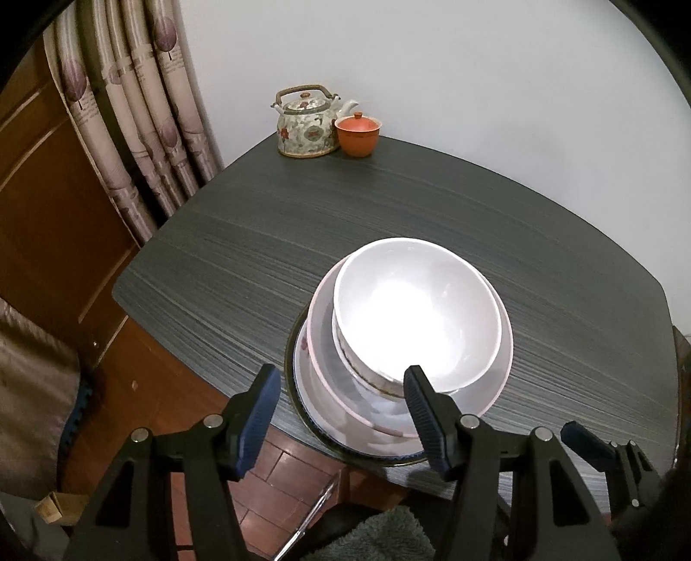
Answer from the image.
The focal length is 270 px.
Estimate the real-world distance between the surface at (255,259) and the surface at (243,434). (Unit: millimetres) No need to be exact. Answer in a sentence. Between the surface at (255,259) and the surface at (243,434), the distance is 254 mm.
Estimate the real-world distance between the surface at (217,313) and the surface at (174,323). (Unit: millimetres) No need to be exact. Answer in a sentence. Between the surface at (217,313) and the surface at (174,323), the distance is 56 mm.
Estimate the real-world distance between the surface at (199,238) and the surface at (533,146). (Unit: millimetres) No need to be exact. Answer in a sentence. Between the surface at (199,238) and the surface at (533,146), the distance is 610 mm.
